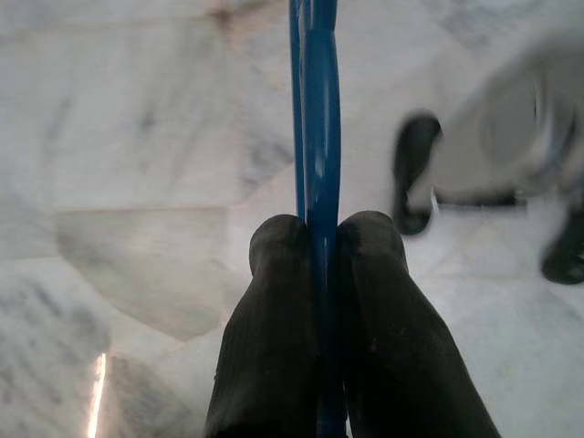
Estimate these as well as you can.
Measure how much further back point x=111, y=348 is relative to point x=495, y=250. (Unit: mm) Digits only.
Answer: 101
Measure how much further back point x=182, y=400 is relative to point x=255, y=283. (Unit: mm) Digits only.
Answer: 619
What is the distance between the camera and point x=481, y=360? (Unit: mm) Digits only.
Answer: 620
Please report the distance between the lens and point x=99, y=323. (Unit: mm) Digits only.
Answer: 687
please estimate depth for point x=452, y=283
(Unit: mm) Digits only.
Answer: 604
